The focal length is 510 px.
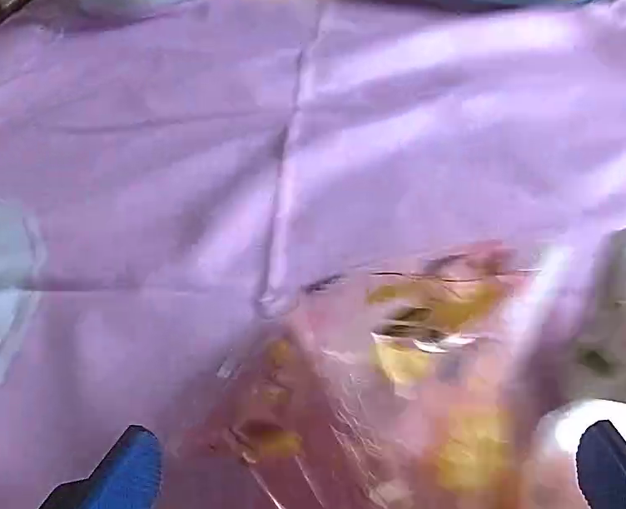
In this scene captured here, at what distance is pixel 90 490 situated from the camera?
0.081m

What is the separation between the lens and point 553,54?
32.6 centimetres

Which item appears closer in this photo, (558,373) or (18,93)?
(558,373)

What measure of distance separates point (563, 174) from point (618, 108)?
0.101 m

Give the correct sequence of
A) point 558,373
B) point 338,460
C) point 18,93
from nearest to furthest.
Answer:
point 338,460 → point 558,373 → point 18,93

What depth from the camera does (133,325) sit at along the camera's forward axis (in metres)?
0.185

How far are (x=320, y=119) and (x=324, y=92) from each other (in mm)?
29

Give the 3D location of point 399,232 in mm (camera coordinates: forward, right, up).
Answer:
(213, 36, 10)

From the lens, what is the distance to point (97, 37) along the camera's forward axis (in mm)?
358

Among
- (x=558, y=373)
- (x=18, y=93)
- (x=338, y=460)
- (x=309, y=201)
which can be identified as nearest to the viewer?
(x=338, y=460)

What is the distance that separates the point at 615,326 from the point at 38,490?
0.649 ft

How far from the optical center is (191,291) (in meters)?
0.195

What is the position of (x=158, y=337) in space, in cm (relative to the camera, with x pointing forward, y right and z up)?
(18.1, -5.7, -3.0)

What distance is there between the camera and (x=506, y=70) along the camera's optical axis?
11.97 inches

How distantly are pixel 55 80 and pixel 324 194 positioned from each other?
0.755 ft

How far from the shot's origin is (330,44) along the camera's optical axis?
322mm

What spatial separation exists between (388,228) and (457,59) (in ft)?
0.532

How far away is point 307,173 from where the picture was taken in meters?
0.237

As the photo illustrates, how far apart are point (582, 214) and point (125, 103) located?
0.260m

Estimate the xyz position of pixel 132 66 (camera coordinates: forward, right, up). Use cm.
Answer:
(31.9, -12.5, 12.8)

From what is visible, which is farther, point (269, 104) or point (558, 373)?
point (269, 104)

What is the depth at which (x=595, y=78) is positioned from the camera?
1.012ft

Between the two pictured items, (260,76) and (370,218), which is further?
(260,76)
